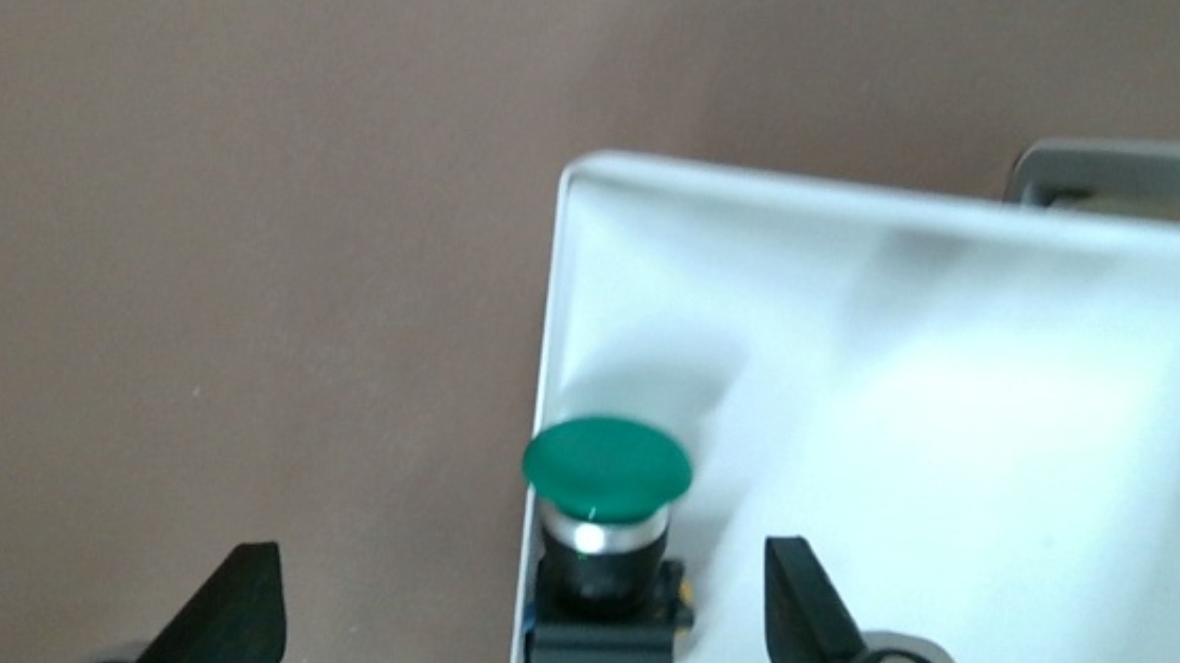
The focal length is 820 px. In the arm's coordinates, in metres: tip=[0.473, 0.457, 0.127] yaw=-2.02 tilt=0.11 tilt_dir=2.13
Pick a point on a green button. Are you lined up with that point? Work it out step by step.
Green button: at (611, 475)
Going straight down, the gripper lands at: (536, 486)
Error right in the image ≈ 0.017 m
Error up in the image ≈ 0.002 m
Image right, in the arm's axes = (cos(yaw), sin(yaw)) = (cos(-2.02), sin(-2.02)) = (-0.434, -0.901)
Image up, in the arm's axes = (-sin(yaw), cos(yaw)) = (0.901, -0.434)
Move = error right × image right + error up × image up = 0.017 × (-0.434, -0.901) + 0.002 × (0.901, -0.434) = (-0.006, -0.016) m
New position = tip + move = (0.473, 0.457) + (-0.006, -0.016) = (0.467, 0.441) m
Distance to move = √((-0.006)² + (-0.016)²) = 0.017 m
Lined up (within 0.02 m)? 0.017 < 0.02, so yes
